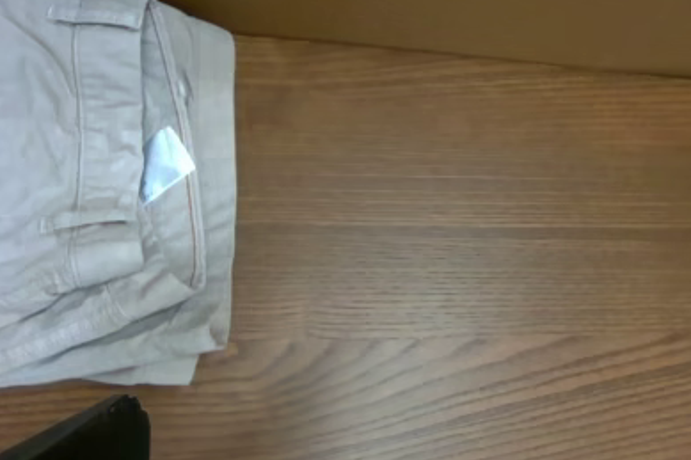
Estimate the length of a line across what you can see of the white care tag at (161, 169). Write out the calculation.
Physical span ≈ 3.5 cm
Edge pixels: (144, 146), (173, 186)
Span in pixels = √((173 - 144)² + (186 - 146)²) = 49 px
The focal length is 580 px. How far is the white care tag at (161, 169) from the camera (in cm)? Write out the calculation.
Distance = focal length × physical span / span in pixels = 580 × 3.5 / 49 = 41.4 cm
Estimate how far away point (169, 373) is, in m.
0.370
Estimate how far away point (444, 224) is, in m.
0.480
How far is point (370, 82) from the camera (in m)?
0.502
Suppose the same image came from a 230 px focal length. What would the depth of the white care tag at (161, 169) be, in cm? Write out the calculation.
Distance = focal length × physical span / span in pixels = 230 × 3.5 / 49 = 16.4 cm
